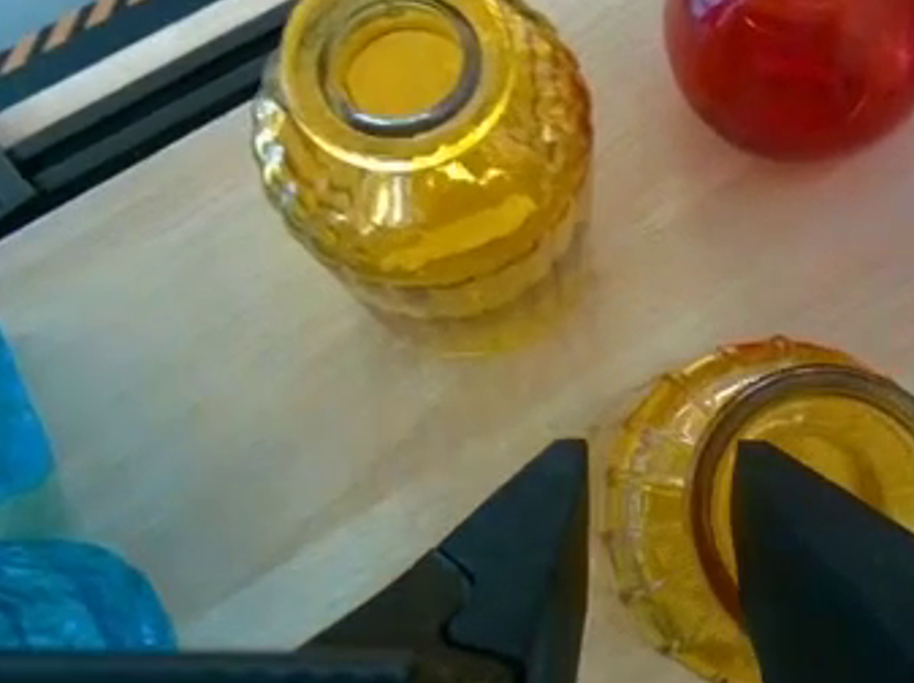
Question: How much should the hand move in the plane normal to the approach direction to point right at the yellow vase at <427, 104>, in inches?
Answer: Left 1.4 inches and up 1.6 inches

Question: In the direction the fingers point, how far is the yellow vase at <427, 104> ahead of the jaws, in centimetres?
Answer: Roughly 4.2 centimetres

